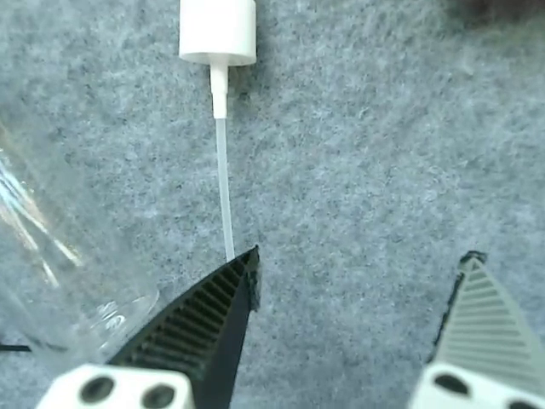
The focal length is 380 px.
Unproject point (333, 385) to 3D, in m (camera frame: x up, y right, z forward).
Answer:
(-0.072, 0.024, 0.154)

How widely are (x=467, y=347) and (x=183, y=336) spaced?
2.53 inches

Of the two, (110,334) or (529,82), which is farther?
(110,334)

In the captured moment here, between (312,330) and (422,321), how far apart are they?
4.1cm

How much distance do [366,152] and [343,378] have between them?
8.9cm

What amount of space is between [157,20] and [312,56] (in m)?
0.052

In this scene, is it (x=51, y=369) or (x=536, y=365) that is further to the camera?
(x=51, y=369)

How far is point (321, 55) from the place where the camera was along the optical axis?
123 millimetres

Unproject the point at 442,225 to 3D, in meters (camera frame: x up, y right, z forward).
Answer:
(-0.007, 0.059, 0.134)

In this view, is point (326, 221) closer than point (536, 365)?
No

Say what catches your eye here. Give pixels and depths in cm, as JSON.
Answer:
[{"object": "uncapped bottle", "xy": [47, 256], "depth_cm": 15.2}]

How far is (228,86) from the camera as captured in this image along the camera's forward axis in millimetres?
129

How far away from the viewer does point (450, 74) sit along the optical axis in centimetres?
12.1

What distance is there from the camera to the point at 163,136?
13.5 centimetres

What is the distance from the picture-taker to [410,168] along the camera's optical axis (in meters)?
0.130

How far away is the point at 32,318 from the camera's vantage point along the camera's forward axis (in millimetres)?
161

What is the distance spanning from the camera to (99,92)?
0.134 metres

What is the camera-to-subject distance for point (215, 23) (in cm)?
10.6
